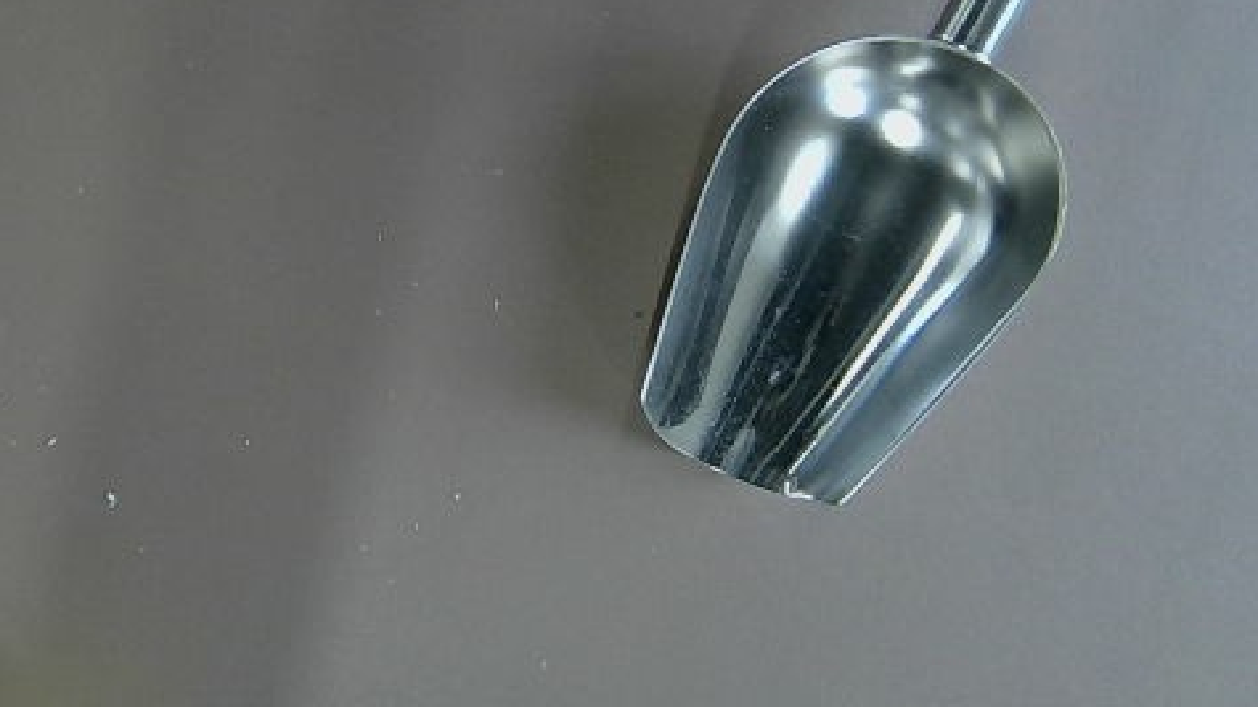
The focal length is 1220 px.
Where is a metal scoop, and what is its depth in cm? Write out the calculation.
Position in the image: (875, 223)
Edges: (847, 43), (1063, 200)
Apparent span = √((1063 - 847)² + (200 - 43)²) = 267 px
Physical span ≈ 7.4 cm
Depth = focal length × physical span / apparent span = 1220 × 7.4 / 267 = 33.8 cm
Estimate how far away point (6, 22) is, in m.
0.398
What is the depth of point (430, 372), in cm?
39.5
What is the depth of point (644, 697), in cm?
39.4
